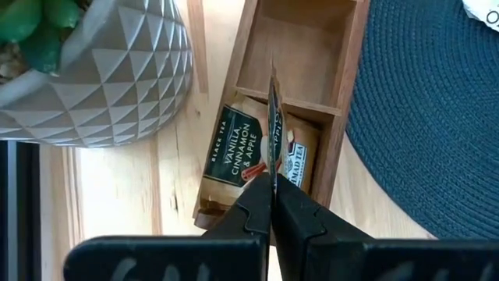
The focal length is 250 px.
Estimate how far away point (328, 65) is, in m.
0.198
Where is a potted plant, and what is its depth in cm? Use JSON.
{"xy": [96, 55], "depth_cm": 8.9}
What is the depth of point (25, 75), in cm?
7.9
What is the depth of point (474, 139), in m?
0.204
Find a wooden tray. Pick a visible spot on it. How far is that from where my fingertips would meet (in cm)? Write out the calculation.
Where the fingertips would meet: at (274, 186), depth ≈ 11.0 cm
Wooden tray: at (304, 31), depth ≈ 20.3 cm
Forward = object depth - fingertip depth = 20.3 - 11.0 = 9.3 cm
Right of the fingertips ≈ 3.3 cm
Down from the fingertips ≈ -10.8 cm
Distance = sqrt(forward^2 + right^2 + down^2) = sqrt(9.3^2 + 3.3^2 + (-10.8)^2) = 14.6 cm
